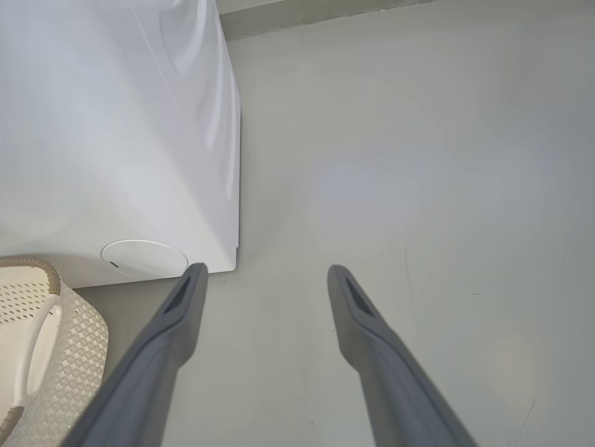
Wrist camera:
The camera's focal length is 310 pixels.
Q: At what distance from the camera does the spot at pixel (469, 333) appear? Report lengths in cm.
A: ~36.0 cm
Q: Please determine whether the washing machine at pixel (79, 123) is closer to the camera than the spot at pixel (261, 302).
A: Yes
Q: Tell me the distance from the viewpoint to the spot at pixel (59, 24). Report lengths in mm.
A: ~145 mm
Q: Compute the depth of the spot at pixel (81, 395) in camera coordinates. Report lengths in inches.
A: ~12.2 in
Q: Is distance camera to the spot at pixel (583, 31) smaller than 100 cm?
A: Yes
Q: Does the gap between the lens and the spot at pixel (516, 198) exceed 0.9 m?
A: No
